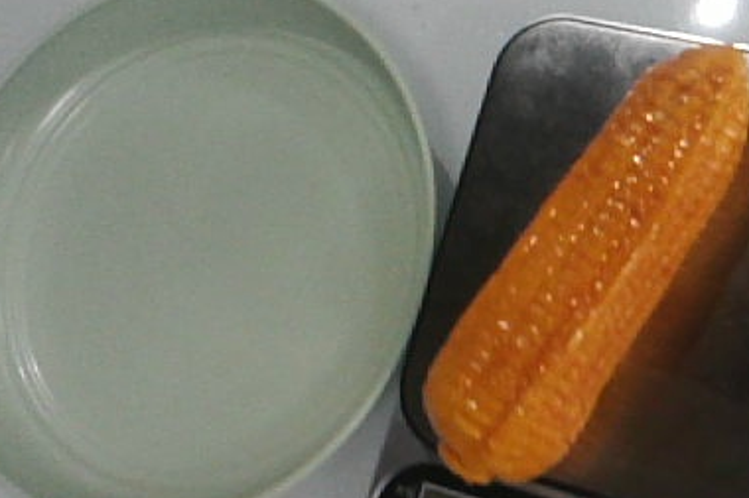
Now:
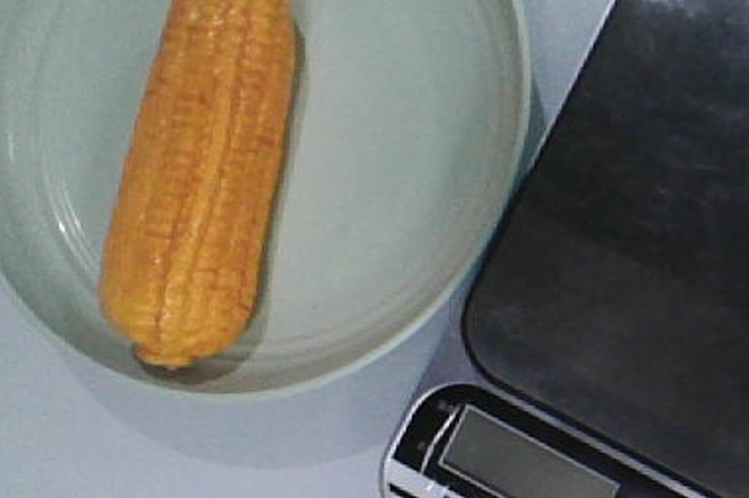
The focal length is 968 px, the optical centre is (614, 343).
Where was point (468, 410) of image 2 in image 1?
[425, 488]
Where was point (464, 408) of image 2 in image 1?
[421, 487]
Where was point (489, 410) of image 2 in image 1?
[445, 483]
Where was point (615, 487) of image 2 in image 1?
out of view
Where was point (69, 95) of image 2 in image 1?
[31, 280]
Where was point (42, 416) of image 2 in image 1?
out of view
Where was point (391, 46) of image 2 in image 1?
[309, 171]
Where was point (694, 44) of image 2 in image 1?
[568, 97]
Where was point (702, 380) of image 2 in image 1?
[636, 406]
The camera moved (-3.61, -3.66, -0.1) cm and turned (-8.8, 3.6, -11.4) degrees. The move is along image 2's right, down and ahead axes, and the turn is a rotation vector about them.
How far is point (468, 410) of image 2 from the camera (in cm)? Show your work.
Match in image 1: (425, 488)
Lens distortion: small
Without the rotation = (425, 488) rotated by (8.8, -3.6, 11.4) degrees = (353, 294)
Disparity in y = 294 - 410 = -116 px
Pixels from centre = 294 - 343 = -49 px
Depth = (focal length * move down - pixels from centre * move ahead) / disparity = (968 * (-3.66) - (-49) * (-0.1)) / (-116) = (-3542.88 - 4.9) / (-116) = -3547.78 / (-116) = 30.6 cm
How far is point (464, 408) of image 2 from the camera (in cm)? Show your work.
Match in image 1: (421, 487)
Lens distortion: small
Without the rotation = (421, 487) rotated by (8.8, -3.6, 11.4) degrees = (349, 292)
Disparity in y = 292 - 408 = -116 px
Pixels from centre = 292 - 343 = -51 px
Depth = (focal length * move down - pixels from centre * move ahead) / disparity = (968 * (-3.66) - (-51) * (-0.1)) / (-116) = (-3542.88 - 5.1) / (-116) = -3547.98 / (-116) = 30.6 cm
